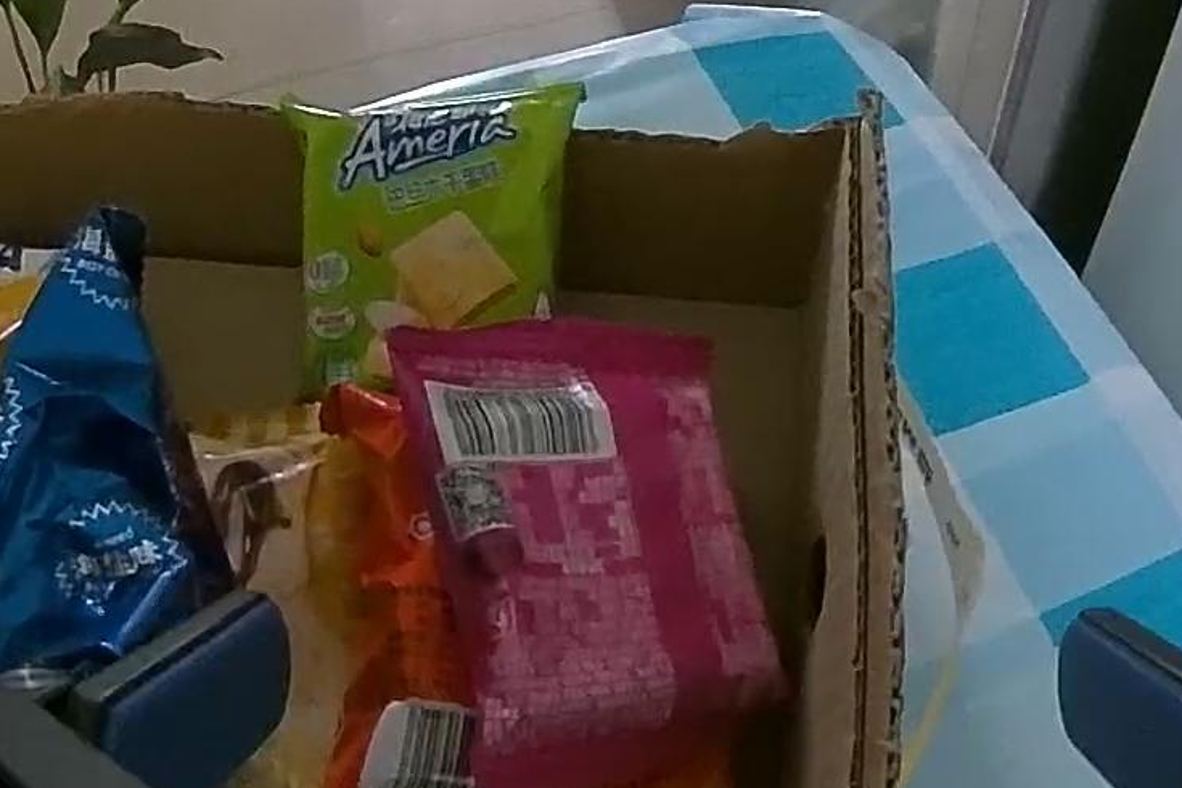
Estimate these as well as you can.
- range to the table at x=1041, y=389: 32.4 cm
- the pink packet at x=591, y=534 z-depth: 20.0 cm
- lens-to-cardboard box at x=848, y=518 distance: 20.0 cm
